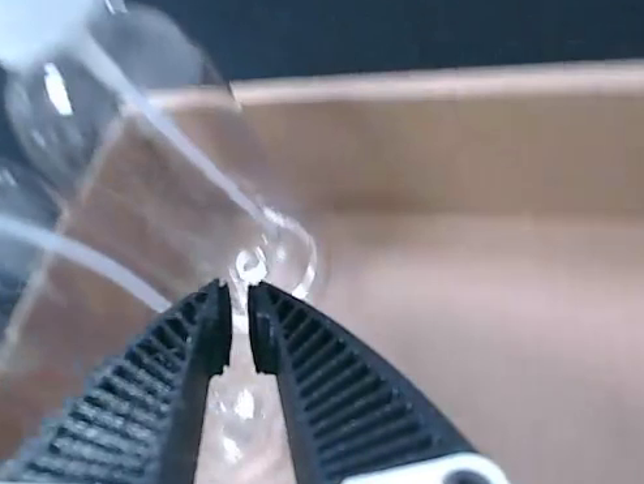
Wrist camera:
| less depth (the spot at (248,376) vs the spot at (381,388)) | the spot at (381,388) |
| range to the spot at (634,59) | 18.4 centimeters |
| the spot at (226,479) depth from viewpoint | 15.5 centimeters |
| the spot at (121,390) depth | 9.8 centimeters |
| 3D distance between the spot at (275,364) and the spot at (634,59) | 14.5 centimeters |
